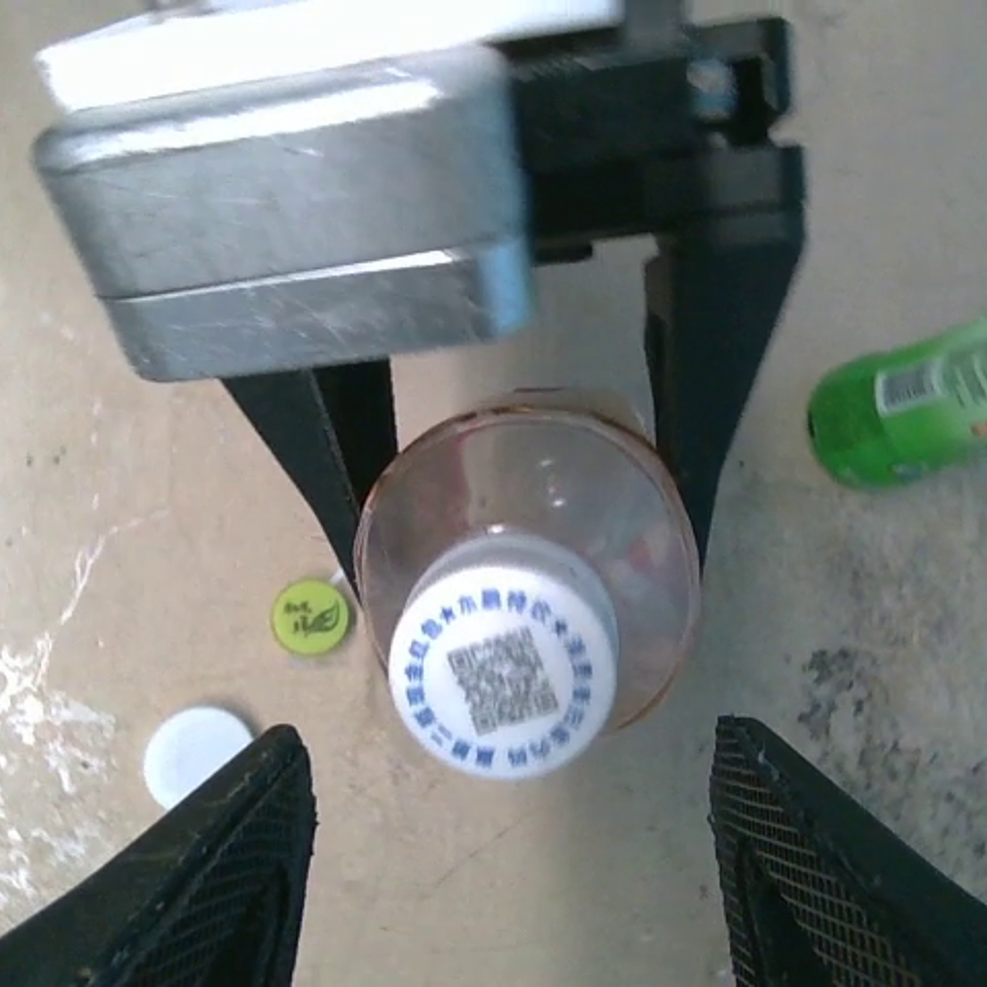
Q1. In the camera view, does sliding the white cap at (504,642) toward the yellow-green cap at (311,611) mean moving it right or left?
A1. left

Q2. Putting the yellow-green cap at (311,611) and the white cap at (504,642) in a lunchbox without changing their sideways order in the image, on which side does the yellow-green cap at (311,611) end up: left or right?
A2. left

